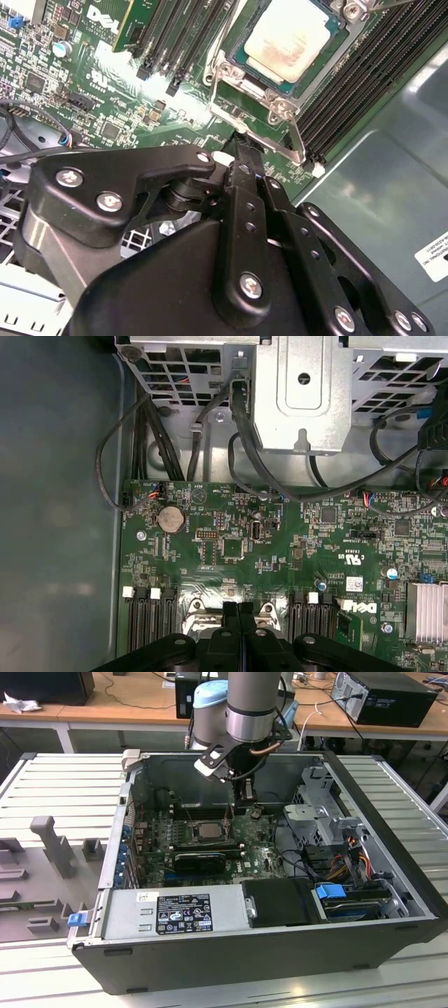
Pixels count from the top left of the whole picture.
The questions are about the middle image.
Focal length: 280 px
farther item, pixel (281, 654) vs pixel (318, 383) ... pixel (318, 383)
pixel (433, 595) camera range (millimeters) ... 206
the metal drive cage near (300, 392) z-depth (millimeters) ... 137
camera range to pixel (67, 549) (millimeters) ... 149
